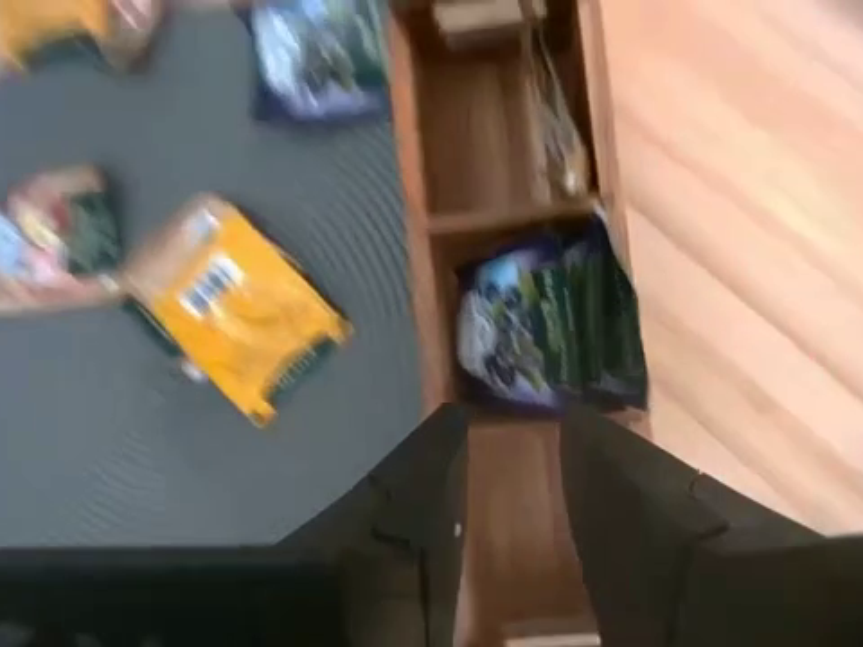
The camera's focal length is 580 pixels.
Tell me the distance from the camera to the dark blue-green packet @ x=551, y=329. Use a full sentence.

Seen from the camera, the dark blue-green packet @ x=551, y=329 lies at a depth of 19.7cm.

does the wooden tray @ x=518, y=471 fall within 6.8cm of gripper tips
(Y/N)

N

Does pointing the jaws straight at the paler packet @ x=560, y=135 require an upward or a downward shift in the gripper camera image? Use a full sentence.

To line up on the paler packet @ x=560, y=135, the camera view shows the gripper should go up.

Is the dark blue-green packet @ x=551, y=329 leftward or rightward of the gripper? Use a full sentence.

With respect to the fingers, the dark blue-green packet @ x=551, y=329 is located on the right.

Check whether the yellow packet @ x=234, y=306 sits less than 40cm away from the jaw tips. (Y/N)

Y

